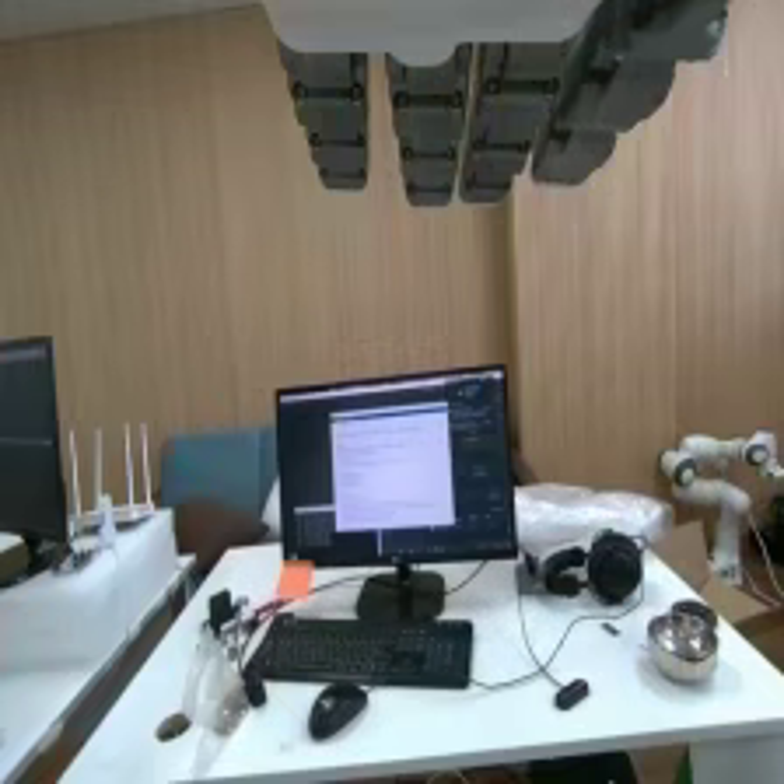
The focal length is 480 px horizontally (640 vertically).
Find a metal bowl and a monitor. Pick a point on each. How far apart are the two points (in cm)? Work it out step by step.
Metal bowl: pixel (684, 645), depth ~ 82.9 cm
Monitor: pixel (397, 474), depth ~ 110.5 cm
Gap across the image ~ 53.5 cm
Depth gap = 110.5 - 82.9 = 27.6 cm
Total distance = sqrt(gap across the image**2 + depth gap**2) = sqrt(53.5**2 + 27.6**2) = 60.2 cm
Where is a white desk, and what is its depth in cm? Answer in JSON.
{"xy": [523, 708], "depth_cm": 80.3}
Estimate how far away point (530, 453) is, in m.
2.611
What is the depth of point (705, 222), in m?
2.709
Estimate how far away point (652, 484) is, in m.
2.648
